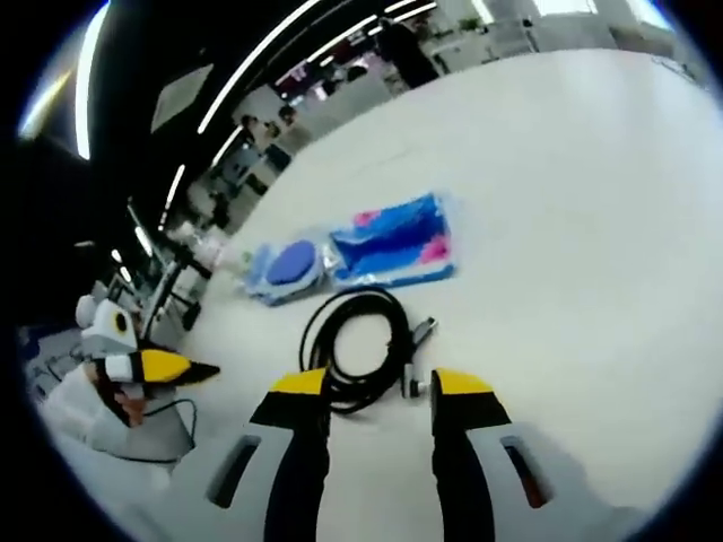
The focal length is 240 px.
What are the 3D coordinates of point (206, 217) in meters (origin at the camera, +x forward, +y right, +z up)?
(3.655, -3.167, 0.901)

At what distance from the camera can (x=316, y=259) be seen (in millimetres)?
303

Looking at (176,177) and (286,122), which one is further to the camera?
(176,177)

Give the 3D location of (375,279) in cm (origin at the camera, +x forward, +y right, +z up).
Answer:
(22.7, 0.2, -1.4)

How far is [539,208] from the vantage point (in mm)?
171

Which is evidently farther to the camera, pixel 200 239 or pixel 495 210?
pixel 200 239

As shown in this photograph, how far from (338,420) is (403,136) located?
0.482m

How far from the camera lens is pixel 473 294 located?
6.56 inches

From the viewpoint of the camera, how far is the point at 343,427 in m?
0.155

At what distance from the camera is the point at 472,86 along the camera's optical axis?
1.470ft

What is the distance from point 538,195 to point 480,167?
8.9 cm

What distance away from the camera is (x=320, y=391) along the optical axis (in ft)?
0.263

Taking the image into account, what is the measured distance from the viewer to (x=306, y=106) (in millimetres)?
3102

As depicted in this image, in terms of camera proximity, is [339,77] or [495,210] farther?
[339,77]

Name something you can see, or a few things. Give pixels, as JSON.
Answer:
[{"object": "coiled black cable", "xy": [359, 348]}]

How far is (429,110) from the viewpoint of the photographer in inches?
18.44

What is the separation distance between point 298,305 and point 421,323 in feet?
0.554

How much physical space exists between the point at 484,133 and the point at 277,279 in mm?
376
